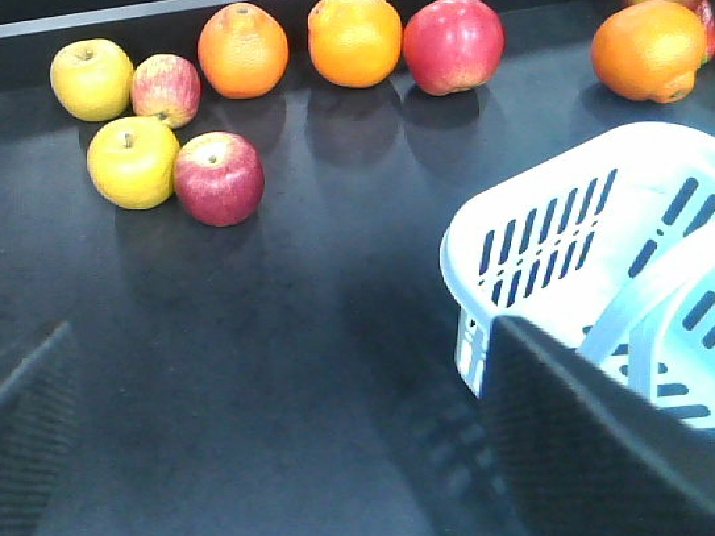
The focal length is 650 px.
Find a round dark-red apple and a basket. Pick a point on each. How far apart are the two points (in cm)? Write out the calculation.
Round dark-red apple: at (453, 38), depth ≈ 59.9 cm
Basket: at (594, 245), depth ≈ 47.2 cm
Difference in the image plane ≈ 19.2 cm
Depth difference = 59.9 − 47.2 = 12.7 cm
Distance = √(difference in the image plane² + depth difference²) = √(19.2² + 12.7²) = 23.0 cm
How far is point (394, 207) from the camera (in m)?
0.574
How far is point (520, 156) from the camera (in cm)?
60.3
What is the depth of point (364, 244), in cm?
55.1
